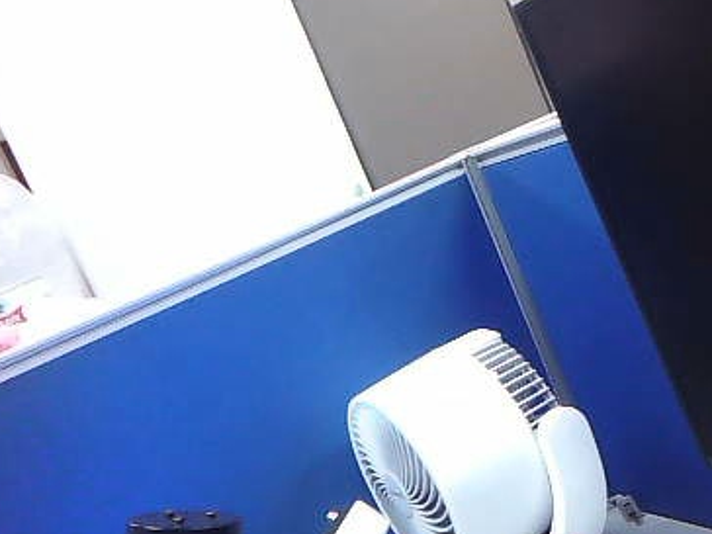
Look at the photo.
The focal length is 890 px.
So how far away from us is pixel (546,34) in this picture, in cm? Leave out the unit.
55.9

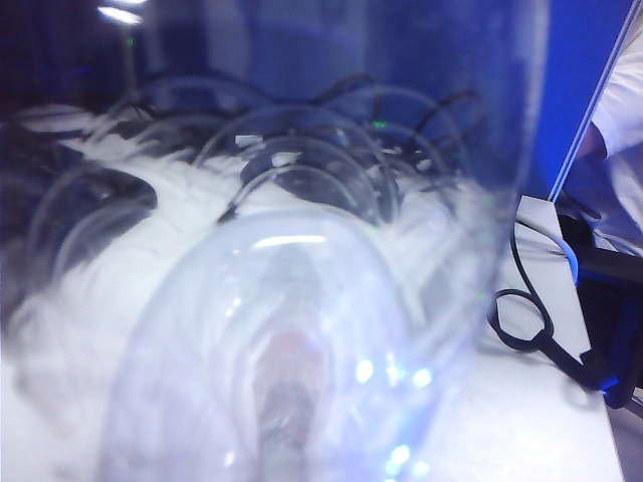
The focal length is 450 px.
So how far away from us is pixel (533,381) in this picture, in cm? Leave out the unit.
24.6

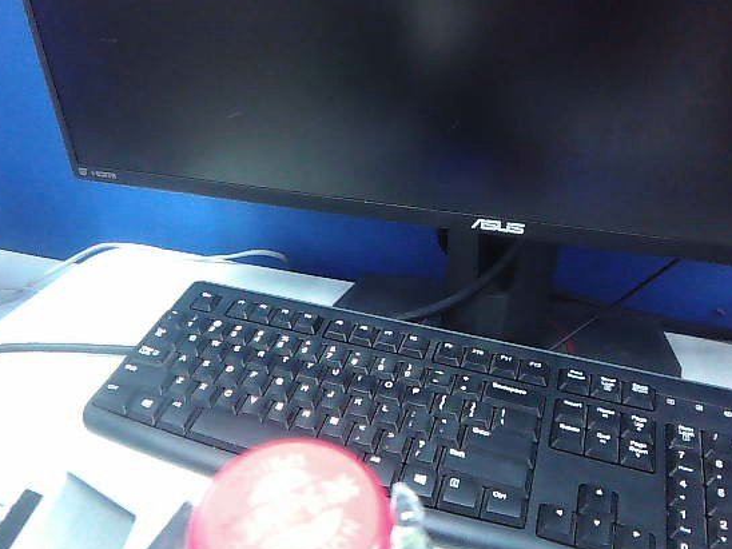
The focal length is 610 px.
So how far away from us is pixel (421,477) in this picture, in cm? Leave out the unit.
34.7

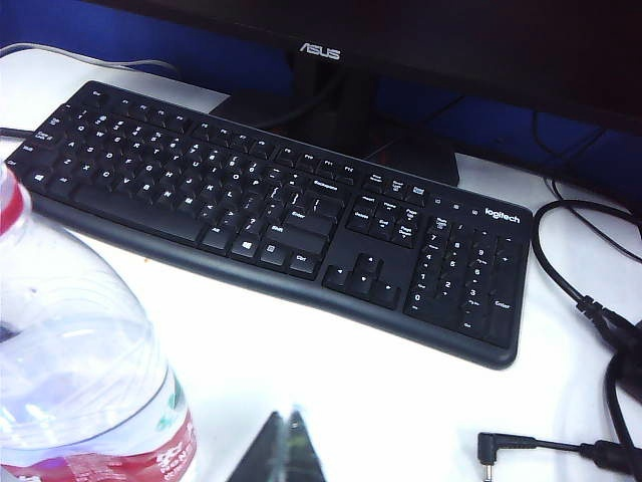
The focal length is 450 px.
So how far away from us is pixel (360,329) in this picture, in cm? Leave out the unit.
33.9

